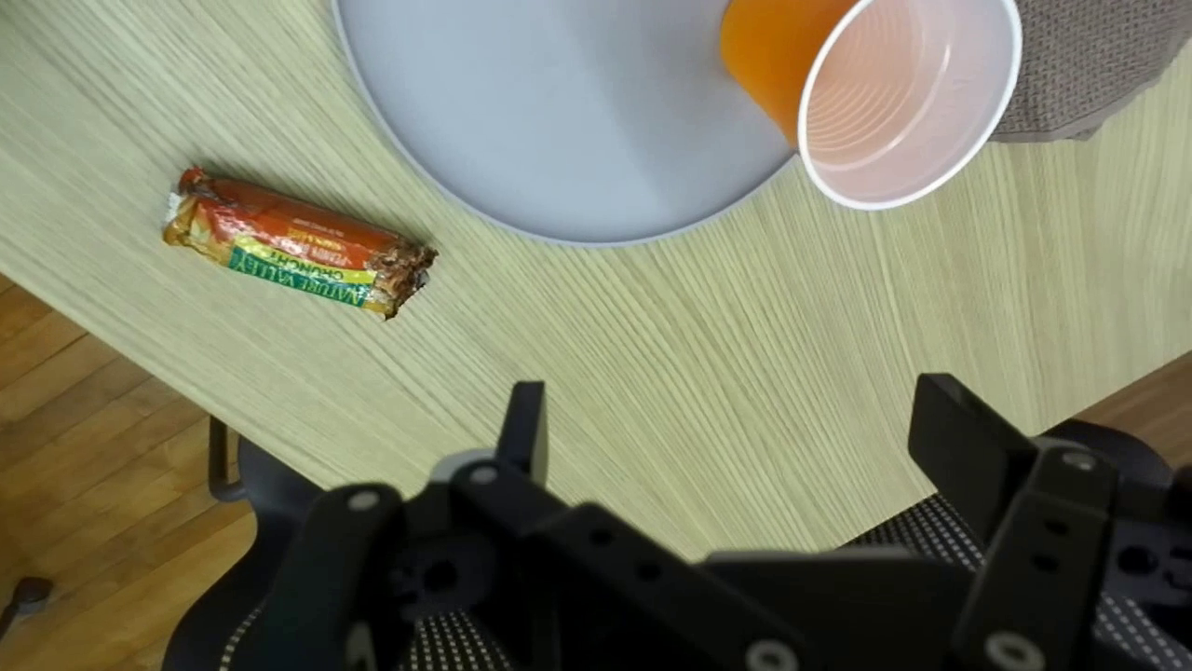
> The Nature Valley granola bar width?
Approximately 1.7 inches
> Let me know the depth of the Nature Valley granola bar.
Approximately 13.1 inches
